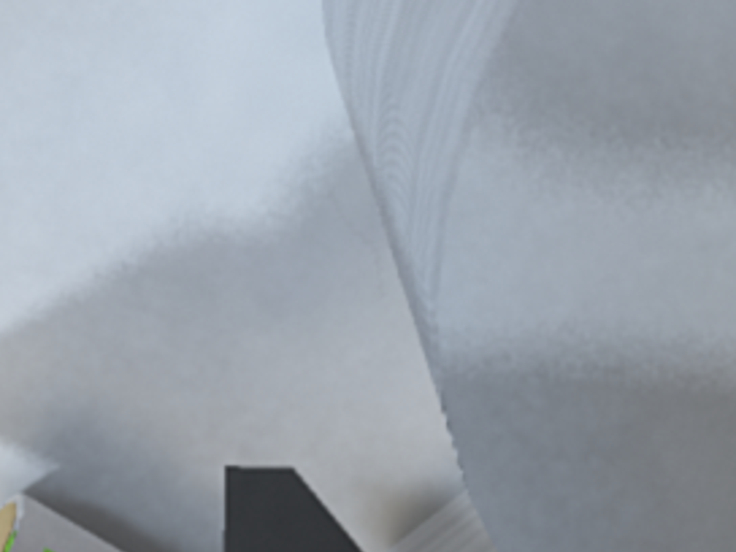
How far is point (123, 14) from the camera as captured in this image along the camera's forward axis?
0.12 meters

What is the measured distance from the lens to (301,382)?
0.14m

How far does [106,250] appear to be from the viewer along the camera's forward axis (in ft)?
0.43

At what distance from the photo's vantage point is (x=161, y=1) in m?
0.12

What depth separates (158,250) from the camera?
0.13m

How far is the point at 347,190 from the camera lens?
0.13 metres
